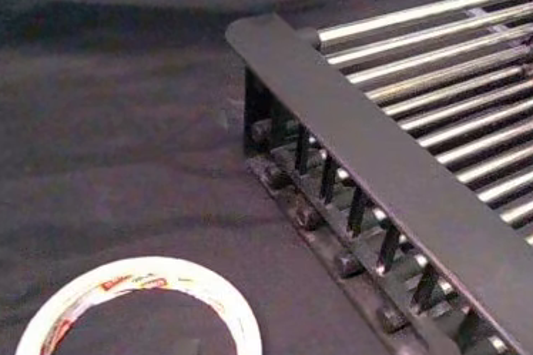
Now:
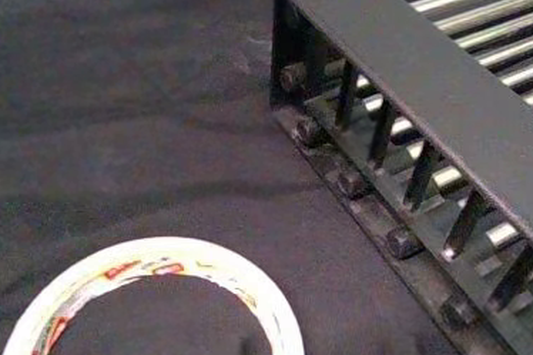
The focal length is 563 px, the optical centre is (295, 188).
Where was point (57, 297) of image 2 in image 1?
[63, 303]
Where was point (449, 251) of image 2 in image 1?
[381, 268]
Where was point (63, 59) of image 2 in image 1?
[71, 115]
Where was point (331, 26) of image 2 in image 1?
[282, 90]
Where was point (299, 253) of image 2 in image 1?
[263, 272]
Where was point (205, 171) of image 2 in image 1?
[188, 207]
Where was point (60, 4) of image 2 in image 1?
[70, 70]
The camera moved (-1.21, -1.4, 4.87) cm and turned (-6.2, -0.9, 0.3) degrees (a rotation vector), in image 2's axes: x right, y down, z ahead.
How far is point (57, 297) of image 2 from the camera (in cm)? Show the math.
Same point in image 1: (63, 303)
Lens distortion: small
With the camera's turn undone = (63, 303) rotated by (6.2, 0.9, -0.3) degrees = (77, 241)
Disparity in y = 241 − 297 = -56 px
Pixels from centre = 241 − 188 = 53 px
Depth = (focal length × move down − pixels from centre × move ahead) / disparity = (563 × (-1.4) − 53 × 4.87) / (-56) = (-788.2 − 258.11) / (-56) = -1046.31 / (-56) = 18.7 cm
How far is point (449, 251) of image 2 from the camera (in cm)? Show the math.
Same point in image 1: (381, 268)
Lens distortion: small
With the camera's turn undone = (381, 268) rotated by (6.2, 0.9, -0.3) degrees = (389, 206)
Disparity in x = 389 − 449 = -60 px
Pixels from centre = 389 − 295 = 94 px
Depth = (focal length × move right − pixels from centre × move ahead) / disparity = (563 × (-1.21) − 94 × 4.87) / (-60) = (-681.23 − 457.78) / (-60) = -1139.01 / (-60) = 19.0 cm
